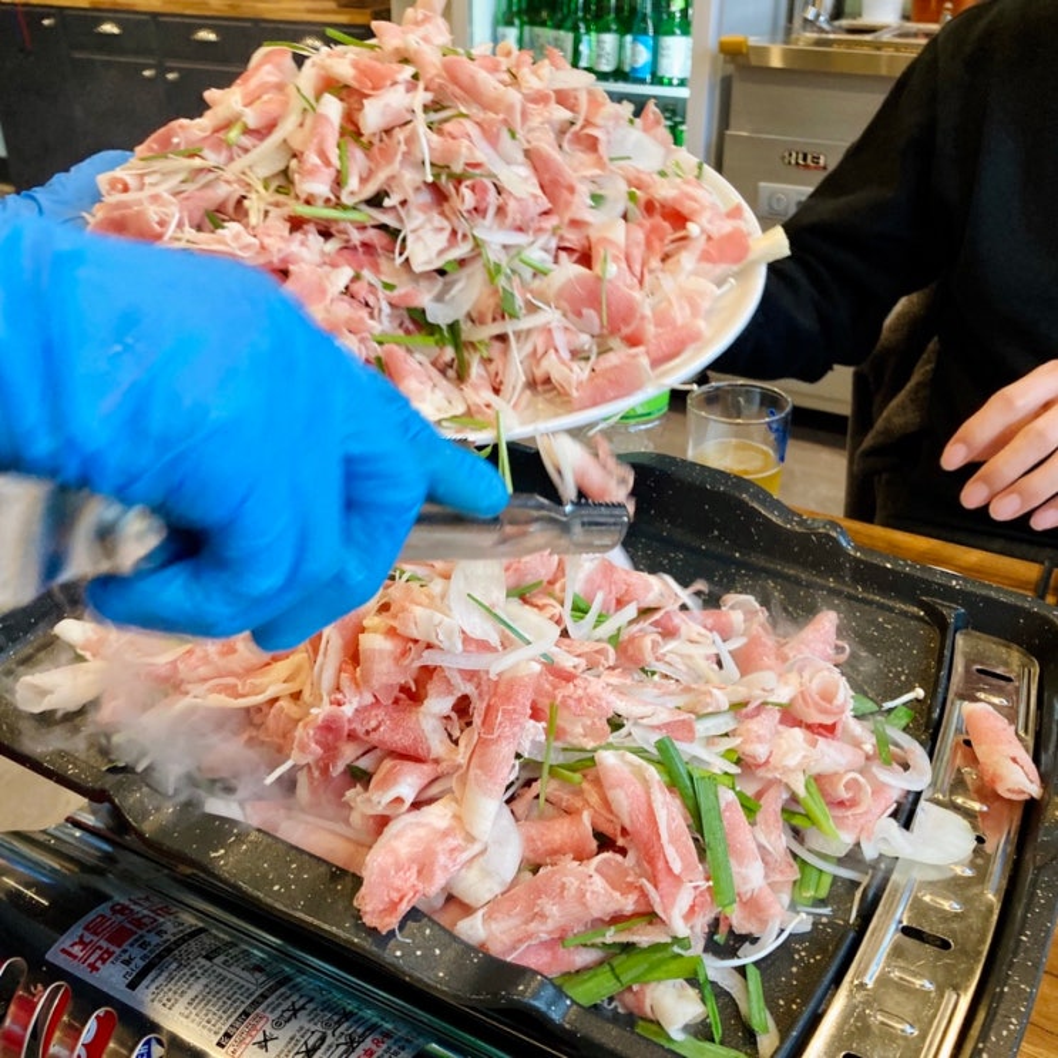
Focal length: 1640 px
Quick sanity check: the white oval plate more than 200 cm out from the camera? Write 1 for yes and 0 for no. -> 0
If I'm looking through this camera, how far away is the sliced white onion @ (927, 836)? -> 67.9 cm.
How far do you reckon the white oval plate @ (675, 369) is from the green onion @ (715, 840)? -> 22.5 cm.
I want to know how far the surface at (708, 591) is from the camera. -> 82.7 cm.
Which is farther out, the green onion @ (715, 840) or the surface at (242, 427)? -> The green onion @ (715, 840).
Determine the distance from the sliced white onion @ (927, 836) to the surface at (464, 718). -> 20.2 cm.
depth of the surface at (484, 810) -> 66.8 cm.
